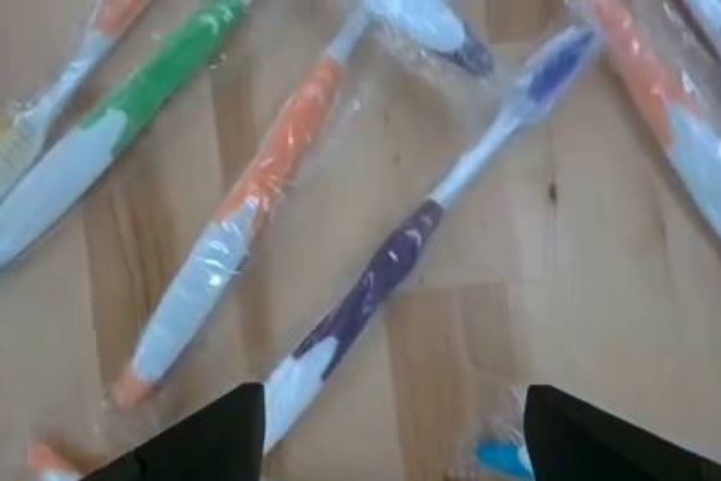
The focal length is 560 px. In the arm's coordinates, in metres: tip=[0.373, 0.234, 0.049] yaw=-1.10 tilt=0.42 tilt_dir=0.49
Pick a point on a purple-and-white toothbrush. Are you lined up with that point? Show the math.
Purple-and-white toothbrush: pixel (376, 292)
Where the gripper would land: (381, 384)
Error right in the picture ≈ -0.002 m
Error up in the picture ≈ 0.028 m
Picture right, in the arm's axes = (cos(yaw), sin(yaw)) = (cos(-1.10), sin(-1.10)) = (0.454, -0.891)
Picture up, in the arm's axes = (-sin(yaw), cos(yaw)) = (0.891, 0.454)
Move = error right * picture right + error up * picture up = -0.002 * (0.454, -0.891) + 0.028 * (0.891, 0.454) = (0.024, 0.014) m
New position = tip + move = (0.373, 0.234) + (0.024, 0.014) = (0.397, 0.248) m
Length of the move = sqrt(0.024^2 + 0.014^2) = 0.028 m
Lined up (within 0.02 m)? 0.028 >= 0.02, so no
